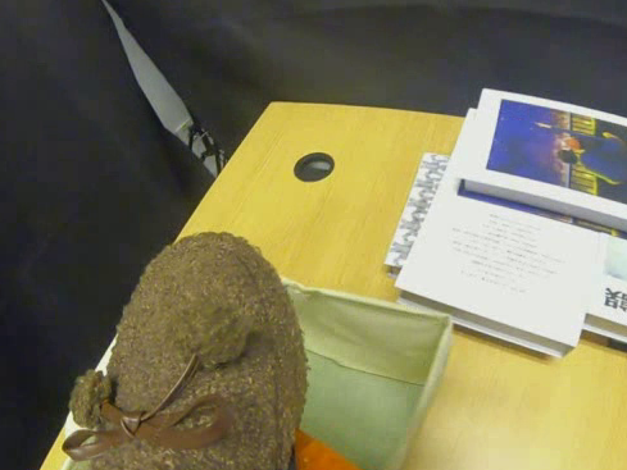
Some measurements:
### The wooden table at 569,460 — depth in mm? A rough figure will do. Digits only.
270

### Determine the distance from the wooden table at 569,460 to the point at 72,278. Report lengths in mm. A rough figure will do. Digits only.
939

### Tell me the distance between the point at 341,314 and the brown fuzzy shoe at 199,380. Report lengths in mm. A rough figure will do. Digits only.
177

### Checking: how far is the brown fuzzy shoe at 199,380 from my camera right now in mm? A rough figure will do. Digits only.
109

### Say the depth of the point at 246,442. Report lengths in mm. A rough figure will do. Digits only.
99

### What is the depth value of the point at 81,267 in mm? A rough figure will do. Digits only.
826

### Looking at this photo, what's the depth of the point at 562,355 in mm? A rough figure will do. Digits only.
301

